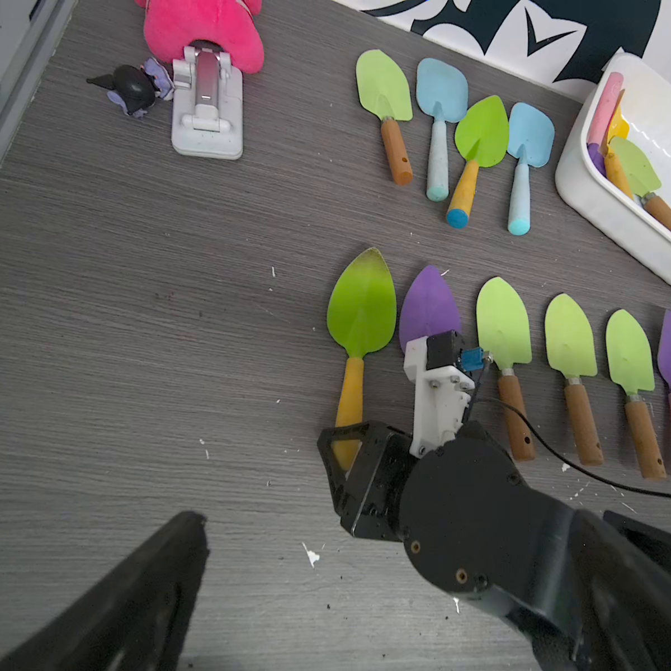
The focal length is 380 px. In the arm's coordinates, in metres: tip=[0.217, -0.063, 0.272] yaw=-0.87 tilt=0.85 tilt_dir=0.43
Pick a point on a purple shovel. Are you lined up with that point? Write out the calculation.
Purple shovel: at (427, 302)
Going straight down, the gripper lands at: (293, 484)
Error right in the picture ≈ 0.126 m
Error up in the picture ≈ 0.168 m
Picture right, in the arm's axes = (cos(yaw), sin(yaw)) = (cos(-0.87), sin(-0.87)) = (0.645, -0.764)
Picture up, in the arm's axes = (-sin(yaw), cos(yaw)) = (0.764, 0.645)
Move = error right * picture right + error up * picture up = 0.126 * (0.645, -0.764) + 0.168 * (0.764, 0.645) = (0.210, 0.012) m
Target = tip + move = (0.217, -0.063) + (0.210, 0.012) = (0.427, -0.051) m
Distance to move = sqrt(0.210^2 + 0.012^2) = 0.210 m
Lined up (within 0.02 m)? 0.210 >= 0.02, so no
